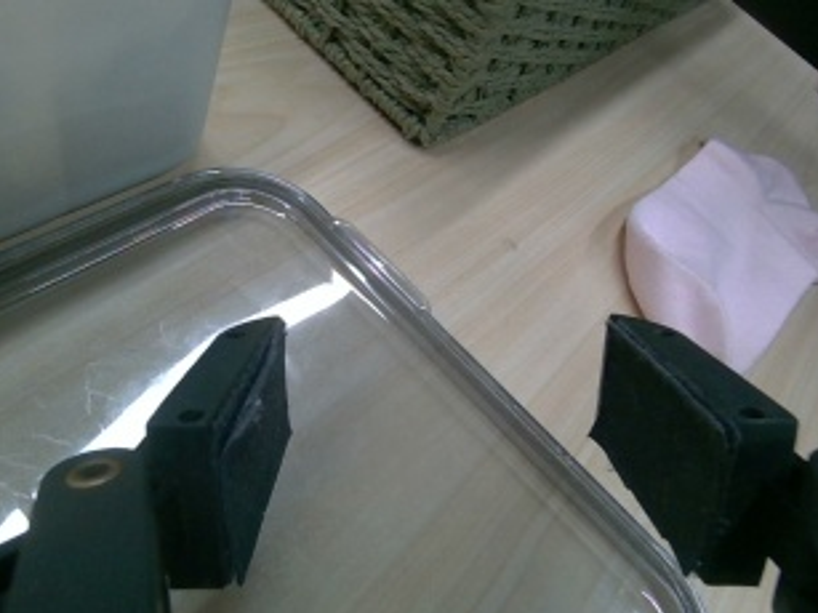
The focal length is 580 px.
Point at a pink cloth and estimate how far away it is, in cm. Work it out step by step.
Pixel: (731, 246)
Edge pixels: (661, 187), (788, 313)
Span in the image = √((788 - 661)² + (313 - 187)²) = 179 px
Physical span ≈ 7.7 cm
Distance = focal length × physical span / span in the image = 580 × 7.7 / 179 = 24.9 cm
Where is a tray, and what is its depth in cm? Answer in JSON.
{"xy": [446, 534], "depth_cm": 14.8}
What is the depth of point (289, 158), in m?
0.20
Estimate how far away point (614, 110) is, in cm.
29.3
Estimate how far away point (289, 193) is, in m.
0.19
